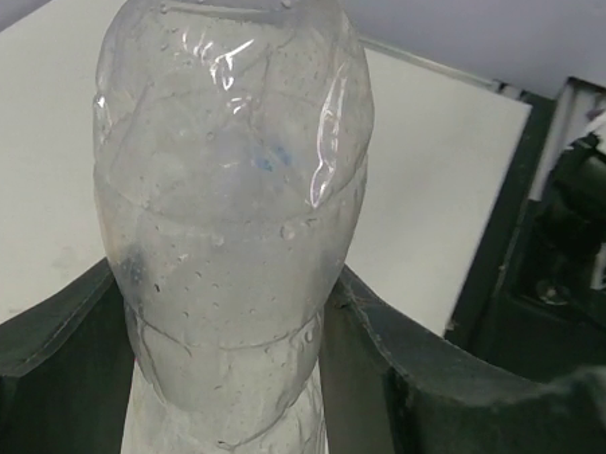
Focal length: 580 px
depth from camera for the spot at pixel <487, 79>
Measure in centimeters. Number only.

86.1

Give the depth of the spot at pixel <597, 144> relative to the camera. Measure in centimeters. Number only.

53.0

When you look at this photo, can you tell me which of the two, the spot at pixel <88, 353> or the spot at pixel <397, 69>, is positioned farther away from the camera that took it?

spot at pixel <397, 69>

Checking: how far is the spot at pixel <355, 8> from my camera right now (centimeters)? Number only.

89.4

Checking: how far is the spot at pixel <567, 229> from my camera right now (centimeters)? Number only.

60.8

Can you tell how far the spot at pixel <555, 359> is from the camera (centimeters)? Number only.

57.2

